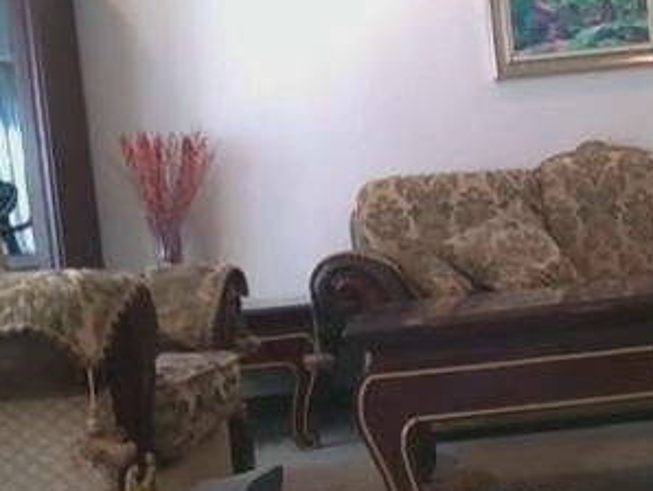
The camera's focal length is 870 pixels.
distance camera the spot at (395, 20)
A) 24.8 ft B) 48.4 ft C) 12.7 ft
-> C
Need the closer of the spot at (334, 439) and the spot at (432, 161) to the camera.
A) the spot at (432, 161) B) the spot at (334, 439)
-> B
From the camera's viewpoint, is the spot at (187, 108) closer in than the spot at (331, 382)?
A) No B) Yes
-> A
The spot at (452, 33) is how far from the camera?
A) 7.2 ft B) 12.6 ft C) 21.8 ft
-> B
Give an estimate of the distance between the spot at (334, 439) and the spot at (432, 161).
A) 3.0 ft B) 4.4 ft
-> B
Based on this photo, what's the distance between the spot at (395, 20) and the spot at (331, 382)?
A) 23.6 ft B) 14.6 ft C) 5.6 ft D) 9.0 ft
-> C
